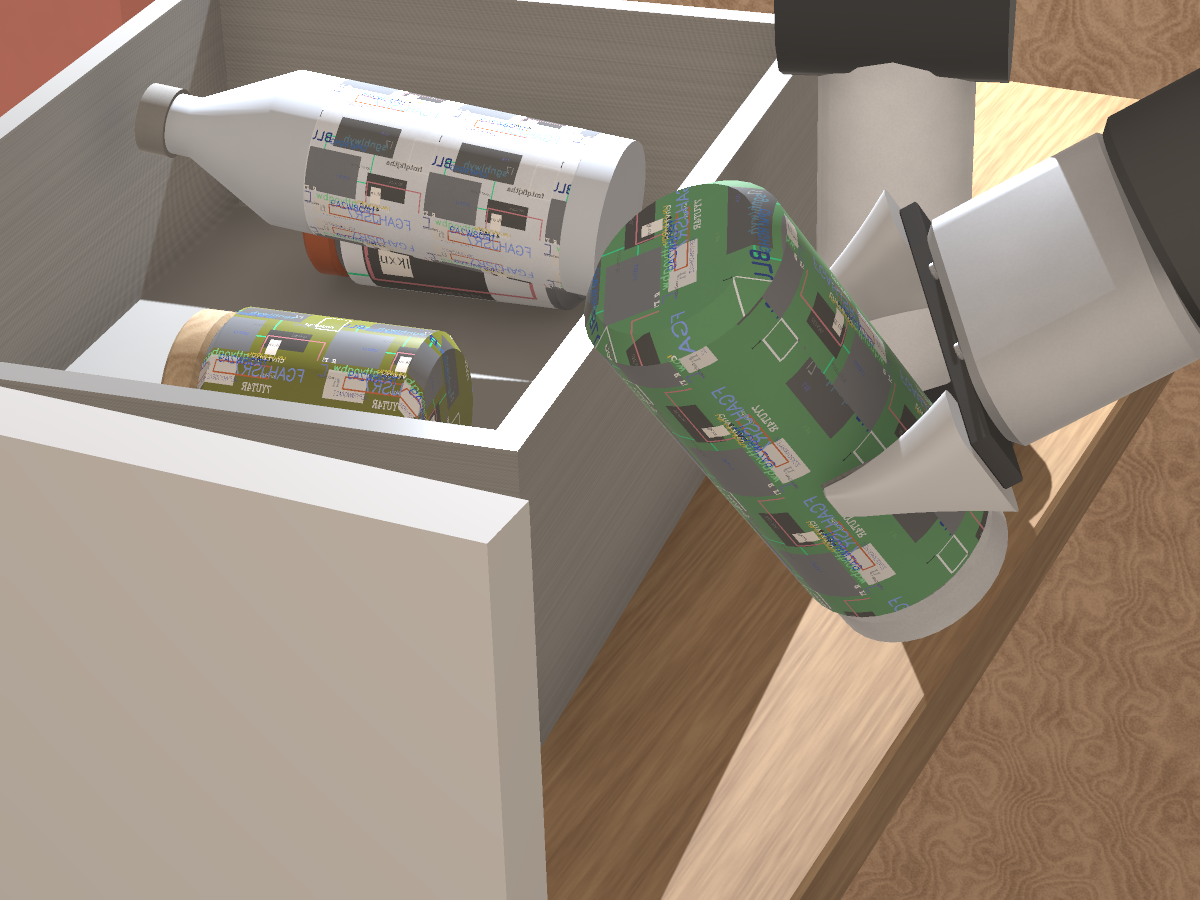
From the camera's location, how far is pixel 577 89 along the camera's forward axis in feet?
4.183

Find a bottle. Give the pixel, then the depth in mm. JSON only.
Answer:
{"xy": [409, 172], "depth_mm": 1159}

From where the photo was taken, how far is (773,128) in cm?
115.8

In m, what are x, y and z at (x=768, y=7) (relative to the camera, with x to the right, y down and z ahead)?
(0.101, -0.265, 1.702)

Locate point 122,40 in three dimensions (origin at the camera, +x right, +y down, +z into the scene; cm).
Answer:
(-20.7, -17.8, 123.4)

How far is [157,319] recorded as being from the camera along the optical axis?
4.127 ft

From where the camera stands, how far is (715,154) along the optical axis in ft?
3.628

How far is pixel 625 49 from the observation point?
1.258 meters

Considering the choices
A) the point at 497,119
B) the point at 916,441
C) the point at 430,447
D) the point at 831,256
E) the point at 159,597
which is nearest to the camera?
the point at 159,597

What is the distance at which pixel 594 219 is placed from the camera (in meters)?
1.141

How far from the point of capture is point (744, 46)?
4.065 feet

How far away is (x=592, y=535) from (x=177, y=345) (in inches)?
7.83

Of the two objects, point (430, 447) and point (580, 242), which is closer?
point (430, 447)

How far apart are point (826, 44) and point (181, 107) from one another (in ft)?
1.017

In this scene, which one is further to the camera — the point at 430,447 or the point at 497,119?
the point at 497,119

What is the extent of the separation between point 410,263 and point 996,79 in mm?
304

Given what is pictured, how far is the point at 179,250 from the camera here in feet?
4.290

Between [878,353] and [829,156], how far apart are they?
0.303 m
